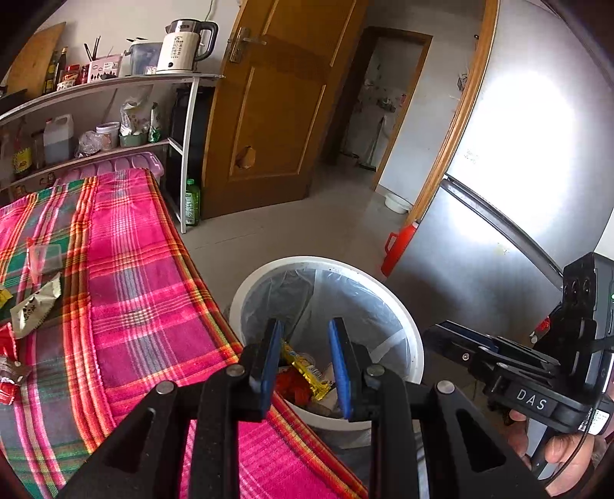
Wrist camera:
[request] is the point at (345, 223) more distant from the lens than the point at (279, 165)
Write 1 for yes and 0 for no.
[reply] 1
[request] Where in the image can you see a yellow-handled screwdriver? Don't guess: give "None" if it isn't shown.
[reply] None
